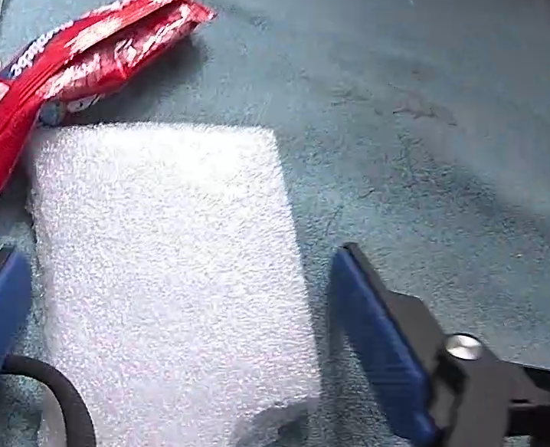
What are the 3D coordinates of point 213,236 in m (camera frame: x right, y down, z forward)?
(-0.015, 0.003, 0.117)

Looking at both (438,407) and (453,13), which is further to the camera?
(453,13)

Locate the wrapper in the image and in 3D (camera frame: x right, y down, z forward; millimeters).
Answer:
(40, 96), at (-64, -34, 115)

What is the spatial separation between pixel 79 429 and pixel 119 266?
0.040m

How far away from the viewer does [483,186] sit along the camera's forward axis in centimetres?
15.8

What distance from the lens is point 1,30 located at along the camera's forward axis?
15.0 centimetres

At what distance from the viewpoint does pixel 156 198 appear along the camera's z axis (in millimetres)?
118

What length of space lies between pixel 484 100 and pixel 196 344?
15.0 cm

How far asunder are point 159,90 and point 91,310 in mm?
82

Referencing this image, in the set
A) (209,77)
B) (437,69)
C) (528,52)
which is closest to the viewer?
(209,77)

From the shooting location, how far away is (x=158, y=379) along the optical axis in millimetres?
99

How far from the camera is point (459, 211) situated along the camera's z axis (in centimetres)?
15.2

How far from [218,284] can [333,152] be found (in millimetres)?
64

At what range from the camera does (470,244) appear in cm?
14.7

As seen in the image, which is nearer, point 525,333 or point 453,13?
point 525,333

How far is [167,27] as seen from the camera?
146 mm

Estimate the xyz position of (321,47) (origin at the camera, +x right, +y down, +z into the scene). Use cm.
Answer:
(2.0, -6.7, 17.5)

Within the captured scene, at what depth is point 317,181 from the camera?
14.6 centimetres
